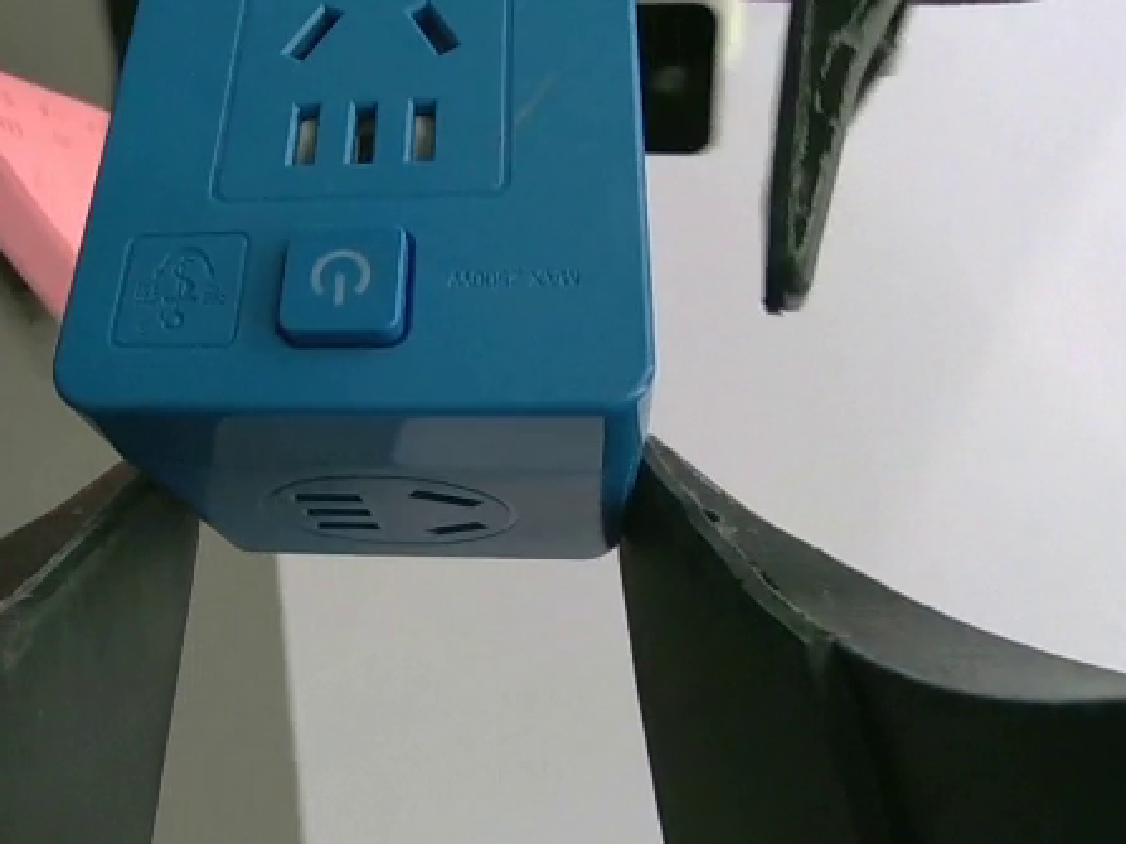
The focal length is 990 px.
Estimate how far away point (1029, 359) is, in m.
0.64
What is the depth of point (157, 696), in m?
0.12
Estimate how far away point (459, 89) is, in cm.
10.2
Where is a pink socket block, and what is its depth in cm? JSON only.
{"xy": [13, 147], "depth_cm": 42.8}
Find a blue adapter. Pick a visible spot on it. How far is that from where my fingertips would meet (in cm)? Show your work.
Where the fingertips would meet: at (410, 459), depth: about 14.9 cm
Blue adapter: at (361, 311), depth: about 9.1 cm
Forward = object depth - fingertip depth = 9.1 - 14.9 = -5.8 cm
Right of the fingertips: about -0.3 cm
Down from the fingertips: about -2.1 cm
Total distance = sqrt(forward^2 + right^2 + down^2) = sqrt((-5.8)^2 + (-0.3)^2 + (-2.1)^2) = 6.2 cm
